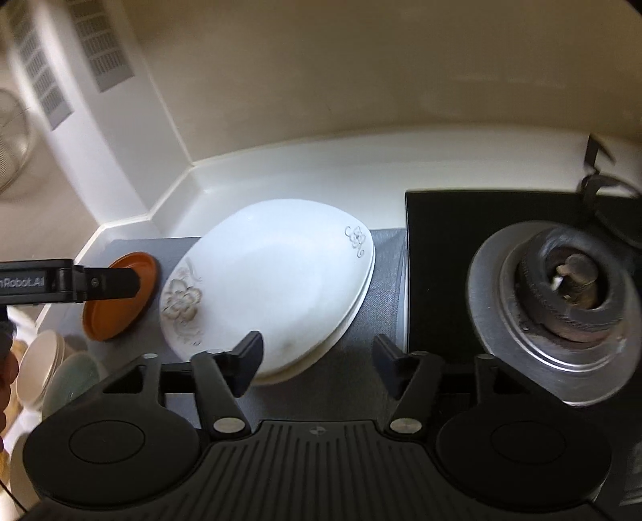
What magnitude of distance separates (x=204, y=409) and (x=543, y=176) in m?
0.467

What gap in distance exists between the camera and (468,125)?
1.160 feet

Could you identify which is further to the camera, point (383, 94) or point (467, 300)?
point (383, 94)

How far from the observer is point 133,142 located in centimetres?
36.3

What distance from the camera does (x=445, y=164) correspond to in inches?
15.22

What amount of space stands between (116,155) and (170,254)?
171mm

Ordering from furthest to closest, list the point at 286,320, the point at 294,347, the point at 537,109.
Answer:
the point at 537,109 → the point at 286,320 → the point at 294,347

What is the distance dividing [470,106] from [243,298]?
38.6cm

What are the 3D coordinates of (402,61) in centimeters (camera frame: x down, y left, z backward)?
(-27.1, -11.1, -31.2)

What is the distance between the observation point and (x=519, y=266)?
228 millimetres

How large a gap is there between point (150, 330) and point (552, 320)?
1.314 ft

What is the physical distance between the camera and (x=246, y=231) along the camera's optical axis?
348 millimetres

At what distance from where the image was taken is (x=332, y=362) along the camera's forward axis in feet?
0.763

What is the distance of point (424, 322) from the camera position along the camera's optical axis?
0.239 m

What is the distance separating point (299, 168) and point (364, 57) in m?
0.202

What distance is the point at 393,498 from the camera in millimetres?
38

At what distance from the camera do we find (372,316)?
9.81 inches

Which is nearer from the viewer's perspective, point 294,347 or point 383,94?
point 294,347

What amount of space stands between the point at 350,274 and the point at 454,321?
0.099 meters

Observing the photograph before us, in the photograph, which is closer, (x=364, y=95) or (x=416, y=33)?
(x=416, y=33)

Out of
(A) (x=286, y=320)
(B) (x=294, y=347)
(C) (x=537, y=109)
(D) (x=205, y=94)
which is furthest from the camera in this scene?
(D) (x=205, y=94)

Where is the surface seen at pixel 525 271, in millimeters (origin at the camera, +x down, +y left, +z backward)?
(1, -170, -204)

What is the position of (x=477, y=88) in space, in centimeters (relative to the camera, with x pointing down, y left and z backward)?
(-24.5, -21.7, -31.0)
